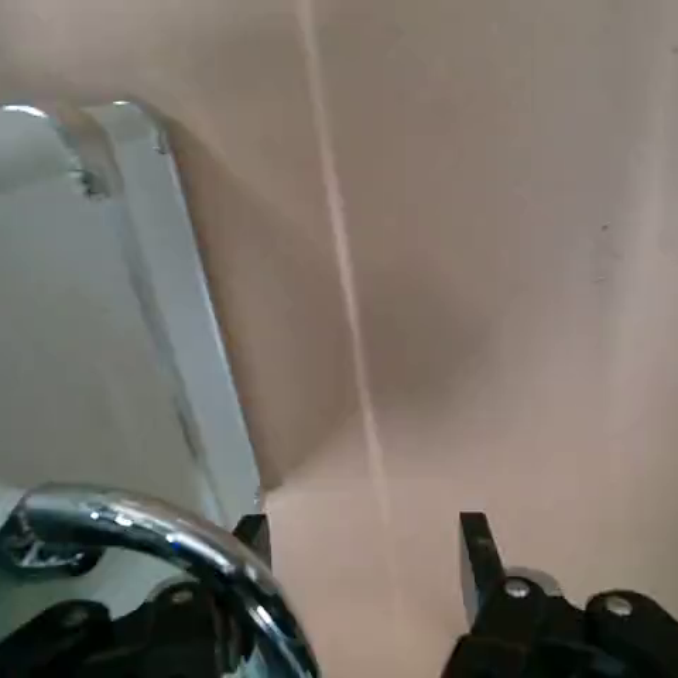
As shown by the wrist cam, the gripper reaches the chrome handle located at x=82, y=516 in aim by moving up.
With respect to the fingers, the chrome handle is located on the left.
